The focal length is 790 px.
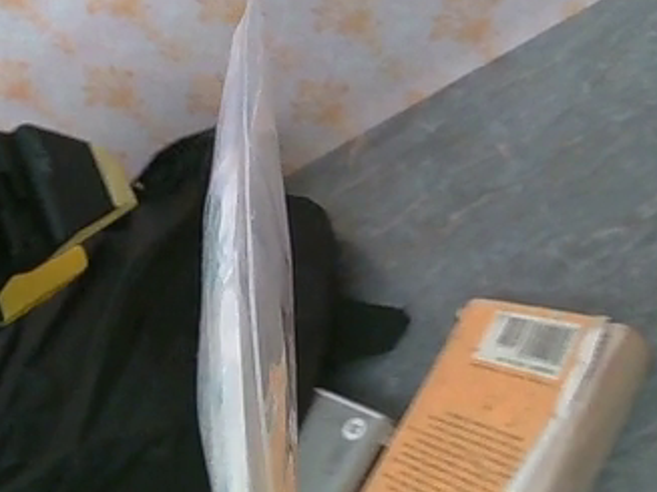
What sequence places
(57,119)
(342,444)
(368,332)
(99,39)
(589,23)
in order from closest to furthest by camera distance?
(342,444) < (368,332) < (589,23) < (99,39) < (57,119)

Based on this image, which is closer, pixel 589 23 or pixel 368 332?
pixel 368 332

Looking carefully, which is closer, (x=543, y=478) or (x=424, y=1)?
(x=543, y=478)

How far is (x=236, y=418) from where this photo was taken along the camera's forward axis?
0.257ft

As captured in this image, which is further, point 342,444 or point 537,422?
point 342,444

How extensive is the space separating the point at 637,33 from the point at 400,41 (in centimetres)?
18.1

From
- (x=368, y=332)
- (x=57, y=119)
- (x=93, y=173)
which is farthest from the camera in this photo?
(x=57, y=119)

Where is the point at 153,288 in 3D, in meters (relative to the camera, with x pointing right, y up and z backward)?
(-0.116, -0.028, -0.513)

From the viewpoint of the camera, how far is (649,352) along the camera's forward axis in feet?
1.34

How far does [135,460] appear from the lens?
0.44 metres

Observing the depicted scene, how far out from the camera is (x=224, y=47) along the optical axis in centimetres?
66.0

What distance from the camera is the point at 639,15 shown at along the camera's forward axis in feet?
1.86

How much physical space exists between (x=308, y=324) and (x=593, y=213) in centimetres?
18.4

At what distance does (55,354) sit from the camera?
0.54 m

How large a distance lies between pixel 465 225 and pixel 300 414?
0.17m

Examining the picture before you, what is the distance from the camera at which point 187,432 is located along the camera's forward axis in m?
0.45

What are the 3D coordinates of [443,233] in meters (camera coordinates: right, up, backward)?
(0.078, 0.008, -0.555)

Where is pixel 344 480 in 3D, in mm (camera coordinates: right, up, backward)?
(8, -130, -435)

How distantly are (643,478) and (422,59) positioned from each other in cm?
39.8

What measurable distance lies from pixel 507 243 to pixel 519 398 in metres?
0.13

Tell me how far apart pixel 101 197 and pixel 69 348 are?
0.21 meters

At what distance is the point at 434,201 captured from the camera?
1.910 ft

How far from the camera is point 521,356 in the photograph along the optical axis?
1.389ft
